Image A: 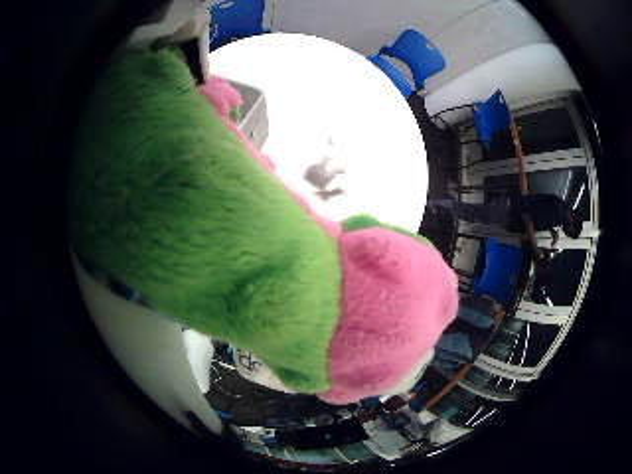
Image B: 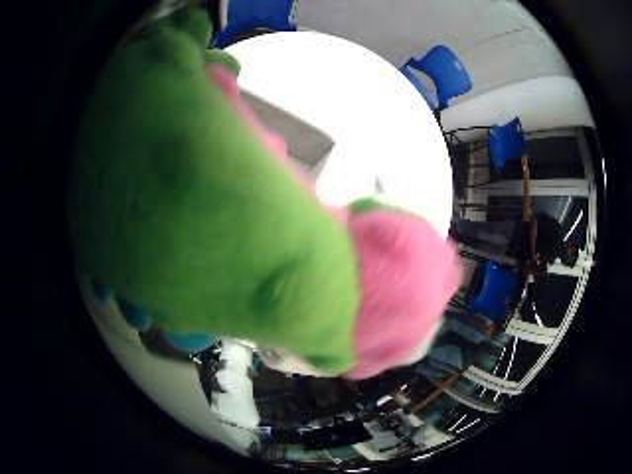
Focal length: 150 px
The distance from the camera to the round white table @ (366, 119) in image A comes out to 46.0 centimetres.
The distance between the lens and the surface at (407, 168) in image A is 51.7 centimetres.
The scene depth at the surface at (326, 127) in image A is 40.9 centimetres.
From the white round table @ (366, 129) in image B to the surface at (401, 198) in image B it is 23.1 centimetres.
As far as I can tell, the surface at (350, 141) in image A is 43.5 centimetres from the camera.
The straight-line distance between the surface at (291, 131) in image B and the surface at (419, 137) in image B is 47.4 centimetres.
